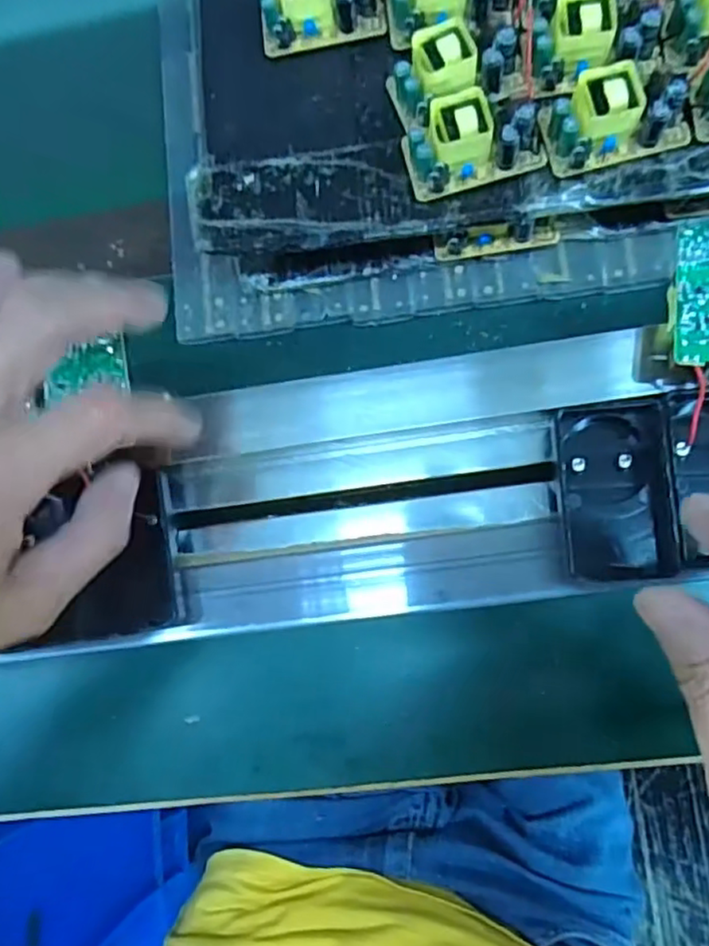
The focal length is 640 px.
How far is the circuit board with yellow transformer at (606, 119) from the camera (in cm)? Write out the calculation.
Edge pixels: (542, 138), (683, 100)
Physical size: about 6.7 cm
Apparent size = sqrt((683 - 542)^2 + (138 - 100)^2) = 146 px
Distance from the camera = focal length * physical size / apparent size = 640 * 6.7 / 146 = 29.4 cm
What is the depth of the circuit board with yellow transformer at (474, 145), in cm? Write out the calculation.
Edge pixels: (410, 183), (544, 142)
Physical size: about 6.6 cm
Apparent size = sqrt((544 - 410)^2 + (183 - 142)^2) = 140 px
Distance from the camera = focal length * physical size / apparent size = 640 * 6.6 / 140 = 30.2 cm
